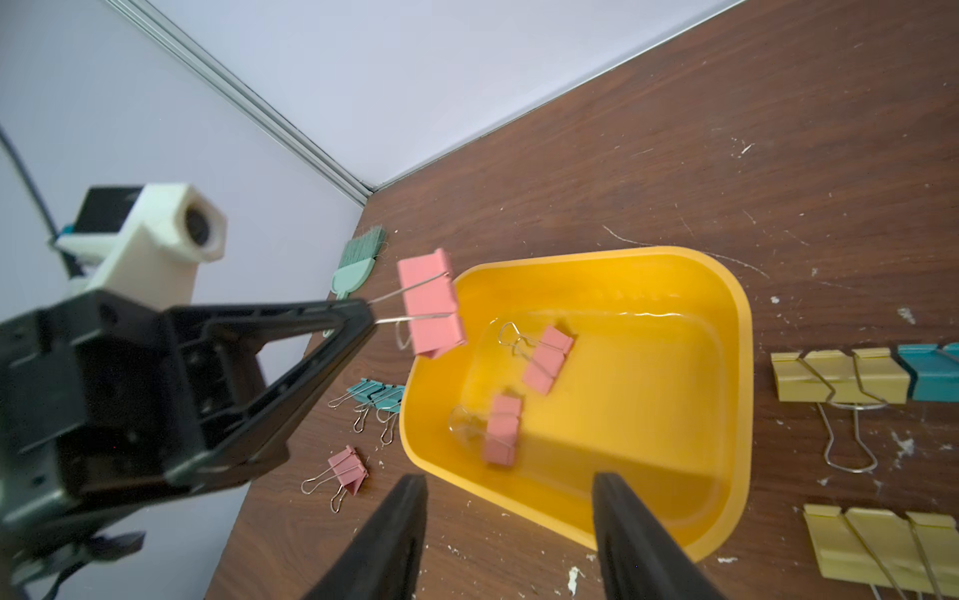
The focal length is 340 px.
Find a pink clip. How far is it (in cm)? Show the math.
Pixel: (437, 334)
Edges: (421, 256), (442, 354)
Size in pixels = √((442 − 421)² + (354 − 256)²) = 100 px
True size ≈ 5.4 cm
Distance = focal length × true size ÷ size in pixels = 340 × 5.4 ÷ 100 = 18.4 cm
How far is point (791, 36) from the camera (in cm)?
31.7
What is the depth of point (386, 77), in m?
0.54
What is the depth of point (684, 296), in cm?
23.6
